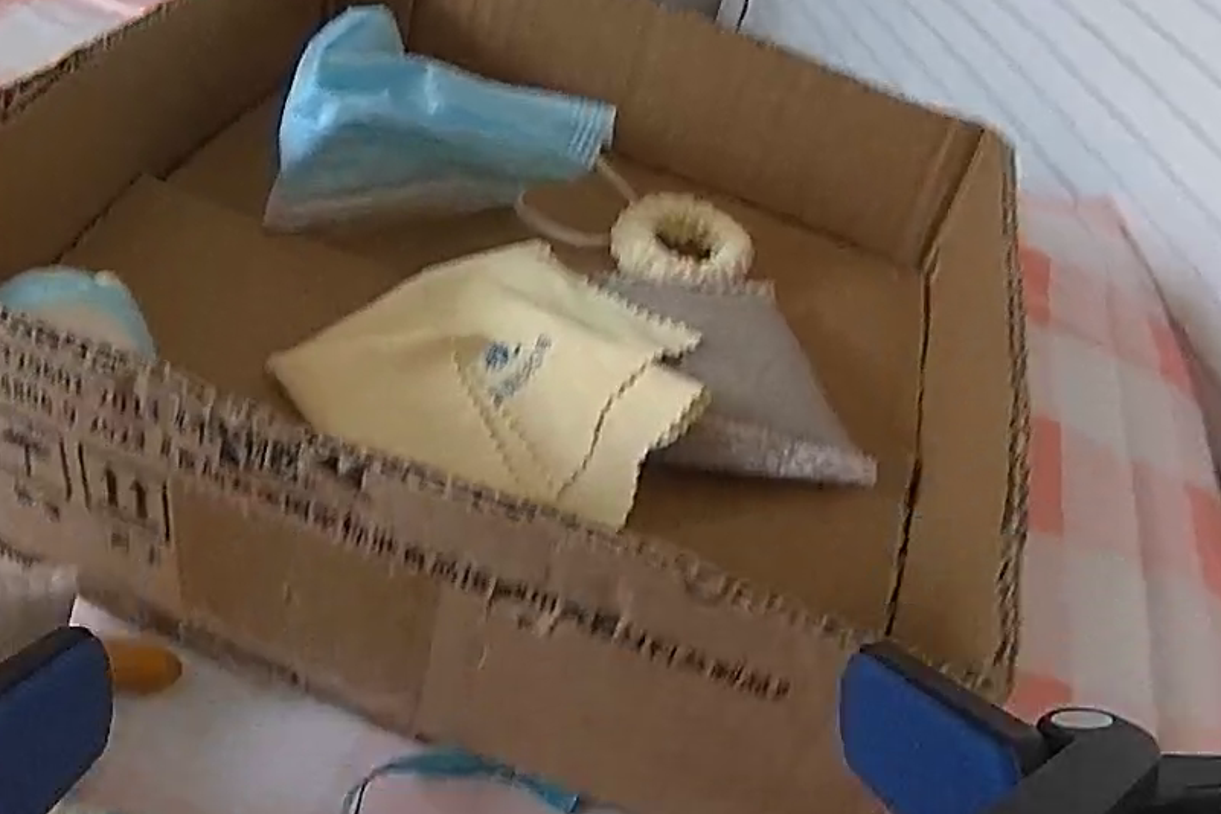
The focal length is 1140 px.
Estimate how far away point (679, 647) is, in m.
0.186
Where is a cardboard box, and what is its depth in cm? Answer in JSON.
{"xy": [657, 668], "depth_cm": 19.1}
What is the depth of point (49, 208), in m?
0.296
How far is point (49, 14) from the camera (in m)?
0.454
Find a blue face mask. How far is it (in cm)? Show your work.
Position in the image: (386, 131)
Edges: (280, 123), (568, 95)
Size in the image = √((568 - 280)² + (123 - 95)²) = 289 px
Actual size ≈ 8.3 cm
Distance from the camera = focal length · actual size / size in the image = 1140 · 8.3 / 289 = 32.7 cm
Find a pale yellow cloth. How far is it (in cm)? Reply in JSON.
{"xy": [497, 372], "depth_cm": 29.0}
